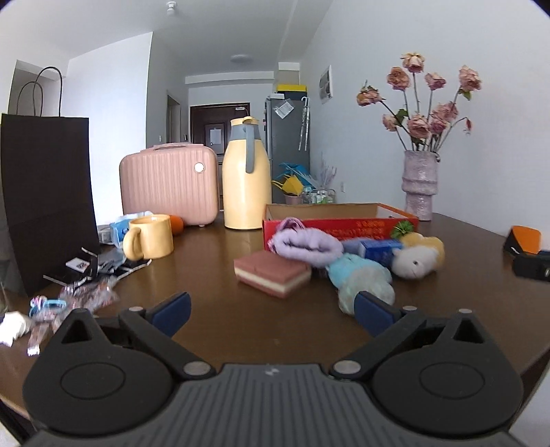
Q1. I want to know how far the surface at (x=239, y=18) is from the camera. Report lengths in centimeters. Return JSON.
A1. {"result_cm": 215.5}

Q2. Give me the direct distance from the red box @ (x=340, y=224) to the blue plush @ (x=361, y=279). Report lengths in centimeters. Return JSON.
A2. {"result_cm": 20.5}

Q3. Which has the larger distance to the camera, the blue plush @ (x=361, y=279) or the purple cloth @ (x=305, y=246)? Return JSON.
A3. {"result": "purple cloth"}

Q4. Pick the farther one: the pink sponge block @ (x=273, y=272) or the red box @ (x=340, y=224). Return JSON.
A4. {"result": "red box"}

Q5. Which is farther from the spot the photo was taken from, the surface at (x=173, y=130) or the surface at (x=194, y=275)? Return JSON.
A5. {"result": "surface at (x=173, y=130)"}

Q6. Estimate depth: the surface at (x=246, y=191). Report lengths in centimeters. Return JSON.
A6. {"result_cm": 66.5}

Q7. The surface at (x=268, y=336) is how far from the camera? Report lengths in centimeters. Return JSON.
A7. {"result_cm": 26.1}

